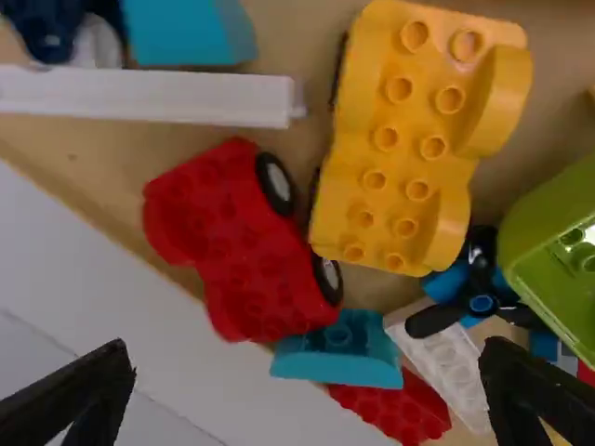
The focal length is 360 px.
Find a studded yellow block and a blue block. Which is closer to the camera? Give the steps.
Studded yellow block: pixel (434, 81), depth ≈ 11.1 cm
Blue block: pixel (351, 352), depth ≈ 16.7 cm
Compare the depths: 11.1 < 16.7
Closer to the camera: studded yellow block
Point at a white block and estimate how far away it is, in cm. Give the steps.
Location: (137, 95)
Edges: (151, 119), (153, 70)
Apparent size = sqrt((153 - 151)^2 + (119 - 70)^2) = 49 px
Actual size ≈ 1.6 cm
Distance = focal length * actual size / apparent size = 360 * 1.6 / 49 = 11.8 cm
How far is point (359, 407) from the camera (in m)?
0.202
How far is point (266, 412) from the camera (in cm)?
25.5
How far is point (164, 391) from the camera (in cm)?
26.0
